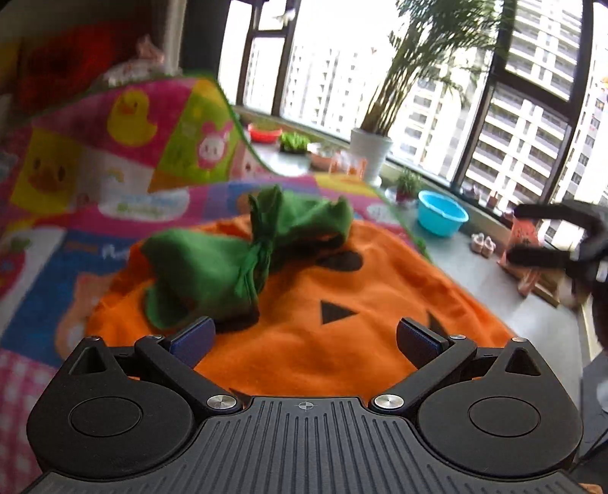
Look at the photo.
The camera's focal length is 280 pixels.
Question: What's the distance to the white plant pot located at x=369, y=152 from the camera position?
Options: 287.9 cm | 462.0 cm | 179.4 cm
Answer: 179.4 cm

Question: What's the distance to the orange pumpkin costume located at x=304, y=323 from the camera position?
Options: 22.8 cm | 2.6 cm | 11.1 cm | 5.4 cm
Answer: 22.8 cm

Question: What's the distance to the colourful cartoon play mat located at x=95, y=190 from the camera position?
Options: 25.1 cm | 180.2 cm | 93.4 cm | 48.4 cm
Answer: 48.4 cm

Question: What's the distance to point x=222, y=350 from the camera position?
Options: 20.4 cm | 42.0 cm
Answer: 20.4 cm

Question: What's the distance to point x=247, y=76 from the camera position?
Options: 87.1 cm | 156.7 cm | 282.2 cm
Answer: 282.2 cm

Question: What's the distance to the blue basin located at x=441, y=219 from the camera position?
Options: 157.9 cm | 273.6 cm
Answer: 157.9 cm

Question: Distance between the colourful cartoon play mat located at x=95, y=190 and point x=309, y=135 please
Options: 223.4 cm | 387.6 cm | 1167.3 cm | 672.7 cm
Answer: 223.4 cm

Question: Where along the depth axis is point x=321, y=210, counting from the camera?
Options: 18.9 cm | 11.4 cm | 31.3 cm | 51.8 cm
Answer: 31.3 cm

